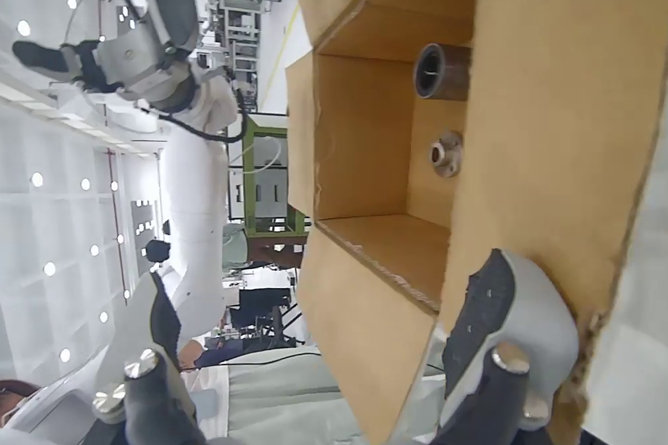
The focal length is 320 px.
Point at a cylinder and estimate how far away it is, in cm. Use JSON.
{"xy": [442, 68], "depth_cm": 29.3}
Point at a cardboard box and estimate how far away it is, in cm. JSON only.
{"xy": [553, 129], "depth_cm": 10.3}
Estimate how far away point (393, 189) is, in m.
0.46
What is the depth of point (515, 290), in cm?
8.3
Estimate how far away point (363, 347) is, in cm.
29.1
